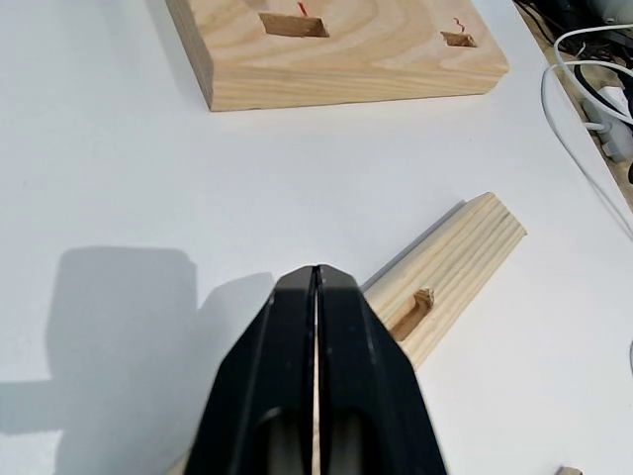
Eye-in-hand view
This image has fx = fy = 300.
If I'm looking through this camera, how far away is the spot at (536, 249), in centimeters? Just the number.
22.0
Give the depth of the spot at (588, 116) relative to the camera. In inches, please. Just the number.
14.0
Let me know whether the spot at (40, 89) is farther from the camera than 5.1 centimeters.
Yes
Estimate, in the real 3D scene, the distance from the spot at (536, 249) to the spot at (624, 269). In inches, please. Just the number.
5.0
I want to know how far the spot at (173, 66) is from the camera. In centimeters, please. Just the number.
14.3
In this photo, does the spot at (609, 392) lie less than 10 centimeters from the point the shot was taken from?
No
